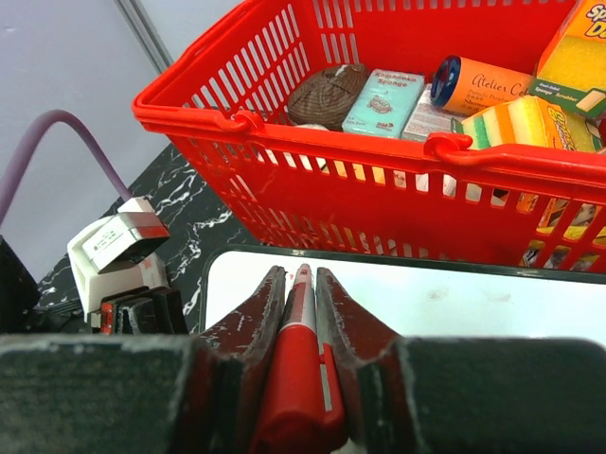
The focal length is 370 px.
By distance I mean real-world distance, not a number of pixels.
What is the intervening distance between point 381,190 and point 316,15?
1.147ft

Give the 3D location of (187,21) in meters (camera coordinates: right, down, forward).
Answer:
(-0.209, -0.370, 0.646)

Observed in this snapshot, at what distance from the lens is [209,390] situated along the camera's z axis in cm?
4.1

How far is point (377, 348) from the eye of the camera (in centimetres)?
7.1

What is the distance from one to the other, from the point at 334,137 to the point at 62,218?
1.924ft

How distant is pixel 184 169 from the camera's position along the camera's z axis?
0.682 meters

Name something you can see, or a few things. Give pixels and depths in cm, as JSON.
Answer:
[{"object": "red marker", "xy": [300, 322], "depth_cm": 10.1}, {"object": "board", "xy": [417, 295], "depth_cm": 21.7}]

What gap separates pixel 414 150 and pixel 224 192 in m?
0.257

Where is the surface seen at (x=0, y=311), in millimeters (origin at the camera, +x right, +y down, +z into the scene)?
(-199, 52, 238)

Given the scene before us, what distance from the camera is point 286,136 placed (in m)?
0.266

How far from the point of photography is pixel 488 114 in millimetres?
376

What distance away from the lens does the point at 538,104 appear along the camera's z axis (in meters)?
0.351

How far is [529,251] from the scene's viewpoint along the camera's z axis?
0.272 m

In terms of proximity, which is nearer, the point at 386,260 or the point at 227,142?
the point at 386,260

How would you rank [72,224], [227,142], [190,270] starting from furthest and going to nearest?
[72,224]
[190,270]
[227,142]

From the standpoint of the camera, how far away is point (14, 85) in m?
0.540

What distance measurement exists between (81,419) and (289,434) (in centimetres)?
4.1

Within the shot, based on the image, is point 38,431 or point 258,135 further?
point 258,135
